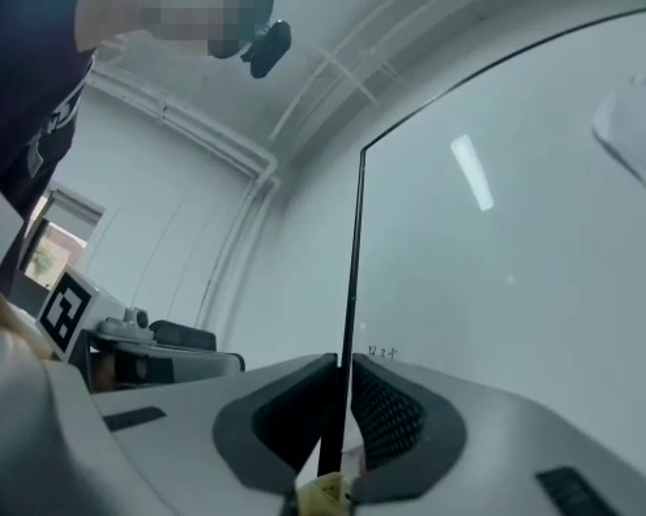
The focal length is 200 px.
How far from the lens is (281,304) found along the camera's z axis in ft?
4.542

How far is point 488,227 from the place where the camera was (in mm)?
193

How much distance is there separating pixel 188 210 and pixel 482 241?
7.001 ft

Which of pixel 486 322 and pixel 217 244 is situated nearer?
pixel 486 322

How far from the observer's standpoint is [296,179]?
2582 millimetres

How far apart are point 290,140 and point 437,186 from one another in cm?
236.9

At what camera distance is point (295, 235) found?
5.604ft

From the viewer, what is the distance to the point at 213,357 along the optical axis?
133 millimetres

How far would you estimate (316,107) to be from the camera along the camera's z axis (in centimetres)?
177.6

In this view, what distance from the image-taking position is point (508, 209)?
17.7cm

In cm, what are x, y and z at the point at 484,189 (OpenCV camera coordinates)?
(21.8, -9.5, 21.0)

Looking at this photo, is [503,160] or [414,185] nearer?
[503,160]

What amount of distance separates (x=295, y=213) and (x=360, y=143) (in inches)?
36.34

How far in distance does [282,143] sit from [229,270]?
63.81 inches

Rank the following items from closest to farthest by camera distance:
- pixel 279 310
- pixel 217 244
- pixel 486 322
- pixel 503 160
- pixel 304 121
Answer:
pixel 486 322
pixel 503 160
pixel 279 310
pixel 217 244
pixel 304 121

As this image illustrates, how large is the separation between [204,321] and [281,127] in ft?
6.431

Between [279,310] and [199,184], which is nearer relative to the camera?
[279,310]

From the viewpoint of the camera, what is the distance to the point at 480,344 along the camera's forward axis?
0.159 meters

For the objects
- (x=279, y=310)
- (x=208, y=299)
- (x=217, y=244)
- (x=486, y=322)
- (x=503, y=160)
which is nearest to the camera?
(x=486, y=322)

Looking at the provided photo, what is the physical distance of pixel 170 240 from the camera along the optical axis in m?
1.519

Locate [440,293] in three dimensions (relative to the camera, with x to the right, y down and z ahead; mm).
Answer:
(146, 45, 219)

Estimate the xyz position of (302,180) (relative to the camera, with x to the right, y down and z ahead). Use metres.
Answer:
(-0.267, -0.959, 2.354)

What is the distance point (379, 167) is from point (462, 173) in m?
0.227
